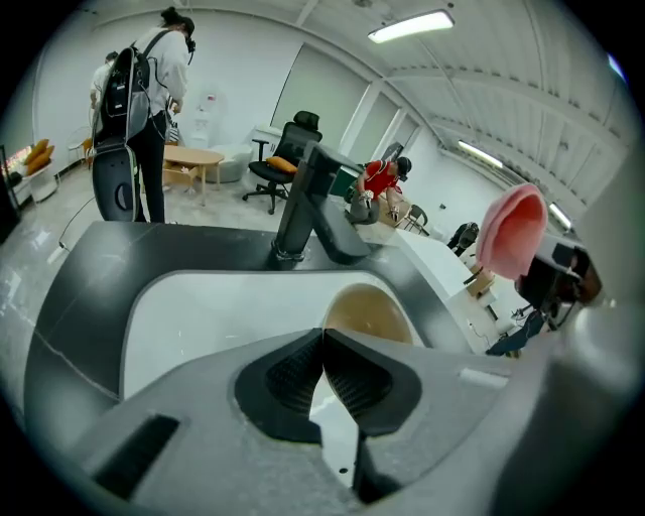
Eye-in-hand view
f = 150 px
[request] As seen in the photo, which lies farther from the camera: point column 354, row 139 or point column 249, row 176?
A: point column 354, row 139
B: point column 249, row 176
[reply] A
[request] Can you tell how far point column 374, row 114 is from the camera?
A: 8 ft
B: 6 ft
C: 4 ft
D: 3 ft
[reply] A
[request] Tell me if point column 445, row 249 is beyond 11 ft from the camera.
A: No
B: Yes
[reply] A
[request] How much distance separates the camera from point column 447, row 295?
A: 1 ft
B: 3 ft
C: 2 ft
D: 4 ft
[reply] B
